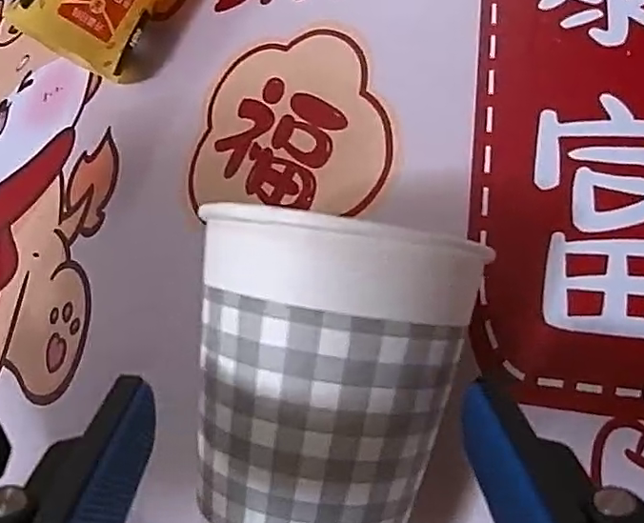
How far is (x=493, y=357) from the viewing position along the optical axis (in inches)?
6.21

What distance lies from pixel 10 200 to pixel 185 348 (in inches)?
5.70

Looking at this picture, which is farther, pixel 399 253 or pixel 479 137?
pixel 479 137

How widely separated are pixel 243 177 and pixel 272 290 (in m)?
0.101

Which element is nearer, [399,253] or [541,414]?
[399,253]

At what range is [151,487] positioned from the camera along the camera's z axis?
19.7cm

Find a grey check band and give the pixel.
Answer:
(329, 395)

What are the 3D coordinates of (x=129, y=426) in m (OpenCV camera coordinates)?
(-0.036, 0.032, 0.103)

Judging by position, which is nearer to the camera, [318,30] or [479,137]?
[479,137]

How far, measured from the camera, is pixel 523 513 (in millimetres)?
84

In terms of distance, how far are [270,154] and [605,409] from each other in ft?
0.454

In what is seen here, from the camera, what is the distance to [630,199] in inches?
5.87

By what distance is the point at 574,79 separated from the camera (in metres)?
0.162

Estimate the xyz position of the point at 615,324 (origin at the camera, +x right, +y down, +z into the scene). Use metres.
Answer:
(0.081, 0.018, 0.145)

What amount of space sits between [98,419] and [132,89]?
185 mm

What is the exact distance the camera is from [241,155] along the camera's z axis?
21.0 cm

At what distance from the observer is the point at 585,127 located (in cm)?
15.9

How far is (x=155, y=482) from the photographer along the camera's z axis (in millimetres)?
196
